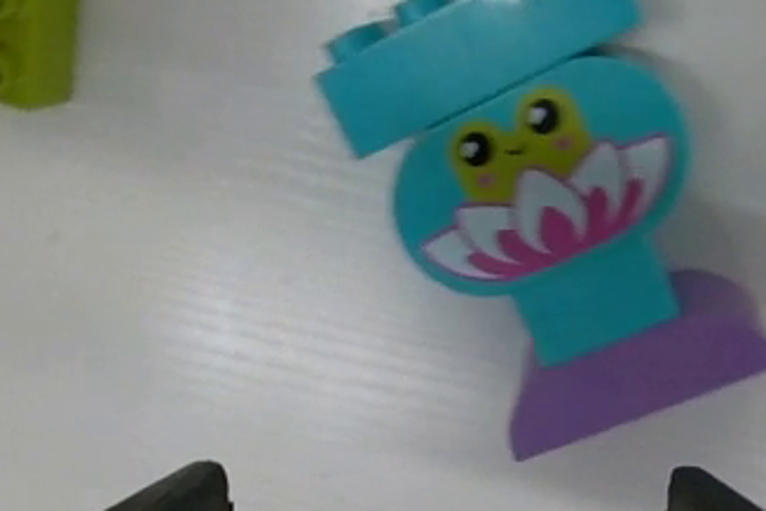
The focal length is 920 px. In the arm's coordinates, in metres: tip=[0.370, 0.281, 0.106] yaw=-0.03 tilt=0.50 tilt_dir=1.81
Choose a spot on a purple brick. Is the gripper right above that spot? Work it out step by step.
Purple brick: pixel (647, 364)
Going straight down, the gripper lands at: (511, 310)
Offset right in the image ≈ 0.033 m
Offset up in the image ≈ -0.002 m
Image right, in the arm's axes = (cos(yaw), sin(yaw)) = (cos(-0.03), sin(-0.03)) = (1.000, -0.030)
Image up, in the arm's axes = (-sin(yaw), cos(yaw)) = (0.030, 1.000)
Move = offset right × image right + offset up × image up = 0.033 × (1.000, -0.030) + (-0.002) × (0.030, 1.000) = (0.033, -0.003) m
Target = tip + move = (0.370, 0.281) + (0.033, -0.003) = (0.403, 0.278) m
Distance to move = √(0.033² + (-0.003)²) = 0.033 m
Lined up (within 0.02 m)? 0.033 ≥ 0.02, so no
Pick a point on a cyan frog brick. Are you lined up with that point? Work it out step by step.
Cyan frog brick: pixel (518, 167)
Going straight down, the gripper lands at: (511, 310)
Offset right in the image ≈ 0.005 m
Offset up in the image ≈ 0.041 m
Image right, in the arm's axes = (cos(yaw), sin(yaw)) = (cos(-0.03), sin(-0.03)) = (1.000, -0.030)
Image up, in the arm's axes = (-sin(yaw), cos(yaw)) = (0.030, 1.000)
Move = offset right × image right + offset up × image up = 0.005 × (1.000, -0.030) + 0.041 × (0.030, 1.000) = (0.006, 0.041) m
Target = tip + move = (0.370, 0.281) + (0.006, 0.041) = (0.376, 0.322) m
Distance to move = √(0.006² + 0.041²) = 0.041 m
Lined up (within 0.02 m)? 0.041 ≥ 0.02, so no
